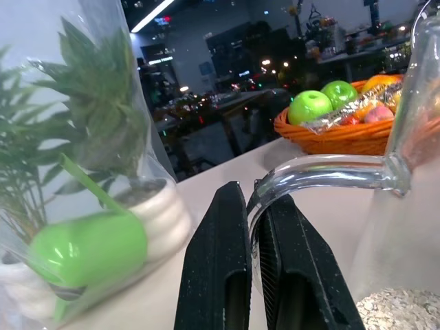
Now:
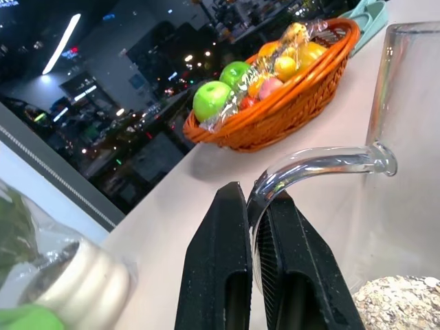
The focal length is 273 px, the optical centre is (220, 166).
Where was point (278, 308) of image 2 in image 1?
on the gripper
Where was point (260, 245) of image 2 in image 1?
on the gripper
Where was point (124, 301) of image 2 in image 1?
[182, 245]
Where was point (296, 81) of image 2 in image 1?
hidden
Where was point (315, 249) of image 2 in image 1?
on the gripper
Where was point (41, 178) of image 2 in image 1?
hidden
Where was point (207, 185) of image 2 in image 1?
hidden
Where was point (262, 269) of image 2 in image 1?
on the gripper
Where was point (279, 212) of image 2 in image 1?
on the gripper
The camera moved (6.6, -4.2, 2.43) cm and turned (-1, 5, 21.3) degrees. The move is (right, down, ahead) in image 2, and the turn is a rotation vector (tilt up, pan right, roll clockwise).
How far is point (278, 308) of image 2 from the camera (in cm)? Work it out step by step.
Same point in image 1: it moves with the camera, so can't triangulate
Depth ≈ 6.4 cm
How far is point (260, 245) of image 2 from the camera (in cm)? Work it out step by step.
Same point in image 1: it moves with the camera, so can't triangulate
Depth ≈ 7.6 cm
